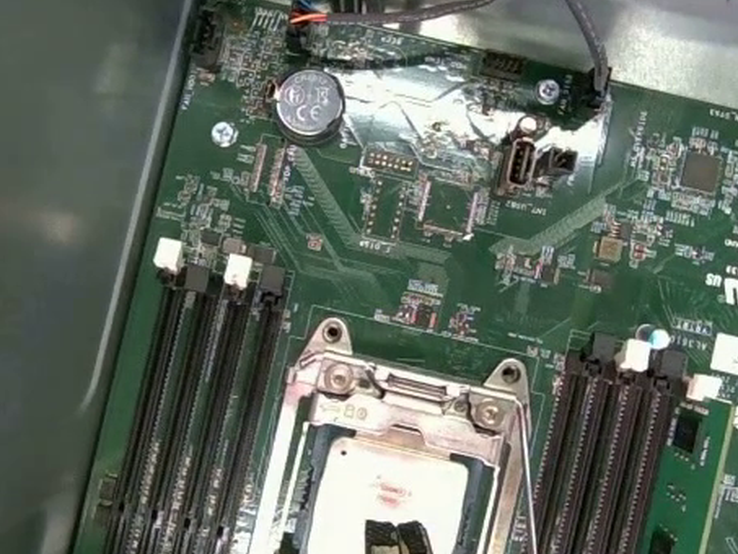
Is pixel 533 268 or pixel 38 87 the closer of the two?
pixel 38 87

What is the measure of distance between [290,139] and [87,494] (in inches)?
4.95

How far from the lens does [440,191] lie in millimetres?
199

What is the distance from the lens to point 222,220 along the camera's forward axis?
0.198m

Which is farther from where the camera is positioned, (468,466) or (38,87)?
(468,466)

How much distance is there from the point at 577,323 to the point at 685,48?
0.101 m

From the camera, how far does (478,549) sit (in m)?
0.193

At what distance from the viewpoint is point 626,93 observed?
0.659ft

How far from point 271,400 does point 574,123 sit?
12.7 cm

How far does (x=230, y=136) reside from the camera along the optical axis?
19.8cm

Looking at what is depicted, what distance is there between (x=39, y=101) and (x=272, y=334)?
0.303 feet

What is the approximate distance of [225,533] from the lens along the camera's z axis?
193 mm

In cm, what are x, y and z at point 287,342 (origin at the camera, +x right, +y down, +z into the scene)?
(-2.5, 2.0, 19.7)

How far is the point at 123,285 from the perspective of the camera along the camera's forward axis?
0.630 ft

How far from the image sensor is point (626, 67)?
0.704 ft

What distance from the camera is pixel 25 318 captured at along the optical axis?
0.142 m

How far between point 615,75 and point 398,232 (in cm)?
9.2

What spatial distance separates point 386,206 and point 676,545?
12.5 centimetres

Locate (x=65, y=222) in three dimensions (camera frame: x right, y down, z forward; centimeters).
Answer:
(-7.2, -1.3, 15.1)

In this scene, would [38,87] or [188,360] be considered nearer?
[38,87]

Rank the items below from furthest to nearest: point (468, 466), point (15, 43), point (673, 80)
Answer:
point (673, 80) → point (468, 466) → point (15, 43)

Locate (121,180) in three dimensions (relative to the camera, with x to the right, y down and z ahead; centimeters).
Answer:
(-6.9, -2.7, 17.8)

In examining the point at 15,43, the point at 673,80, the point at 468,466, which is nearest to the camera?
the point at 15,43
